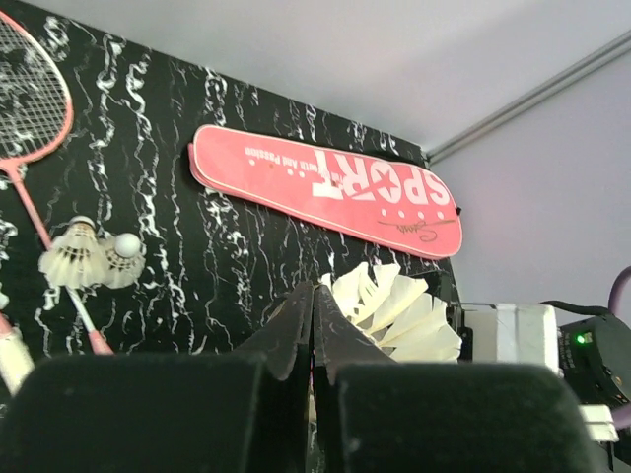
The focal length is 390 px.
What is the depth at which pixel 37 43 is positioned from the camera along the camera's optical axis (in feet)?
1.673

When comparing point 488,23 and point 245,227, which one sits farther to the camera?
point 488,23

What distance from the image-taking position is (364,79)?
766mm

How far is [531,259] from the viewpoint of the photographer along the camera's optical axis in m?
0.867

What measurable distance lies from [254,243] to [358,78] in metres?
0.401

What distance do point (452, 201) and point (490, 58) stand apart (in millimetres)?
350

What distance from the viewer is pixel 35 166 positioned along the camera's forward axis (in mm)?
463

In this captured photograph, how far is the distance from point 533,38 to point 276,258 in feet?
2.087

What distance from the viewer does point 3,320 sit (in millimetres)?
383

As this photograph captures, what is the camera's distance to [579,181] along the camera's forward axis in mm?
807

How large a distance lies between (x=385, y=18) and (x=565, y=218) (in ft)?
1.847

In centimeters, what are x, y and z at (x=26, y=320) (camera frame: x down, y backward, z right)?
(8.7, -40.9, -31.3)

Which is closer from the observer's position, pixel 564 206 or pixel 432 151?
pixel 564 206

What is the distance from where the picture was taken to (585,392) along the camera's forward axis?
23.0 centimetres

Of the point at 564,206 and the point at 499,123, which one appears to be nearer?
the point at 564,206

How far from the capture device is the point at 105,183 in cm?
50.8

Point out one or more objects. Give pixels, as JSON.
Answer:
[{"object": "white shuttlecock", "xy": [394, 310]}]

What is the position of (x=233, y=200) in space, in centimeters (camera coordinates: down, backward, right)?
(-6.4, -62.1, -13.5)
